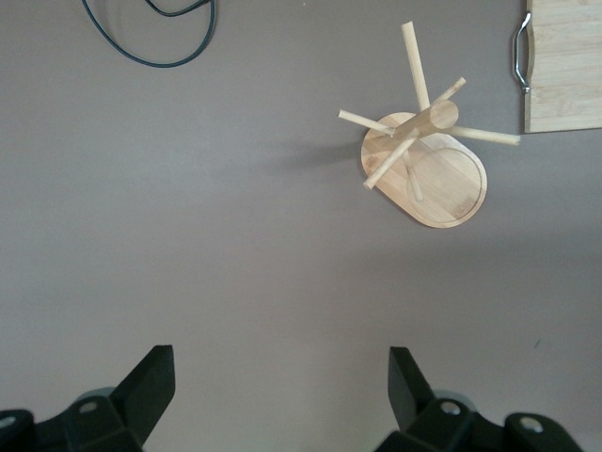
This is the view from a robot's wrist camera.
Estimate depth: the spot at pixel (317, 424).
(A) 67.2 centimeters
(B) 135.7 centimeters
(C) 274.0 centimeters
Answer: A
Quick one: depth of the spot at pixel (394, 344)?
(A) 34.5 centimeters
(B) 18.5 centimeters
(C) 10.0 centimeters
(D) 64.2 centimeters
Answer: D
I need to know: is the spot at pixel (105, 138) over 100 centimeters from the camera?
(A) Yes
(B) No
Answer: B
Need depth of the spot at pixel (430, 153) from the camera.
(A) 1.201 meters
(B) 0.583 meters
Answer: B
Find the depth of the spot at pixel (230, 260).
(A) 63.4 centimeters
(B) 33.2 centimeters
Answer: A
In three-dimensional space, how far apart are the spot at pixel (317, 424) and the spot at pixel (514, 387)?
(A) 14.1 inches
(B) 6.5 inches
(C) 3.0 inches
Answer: A
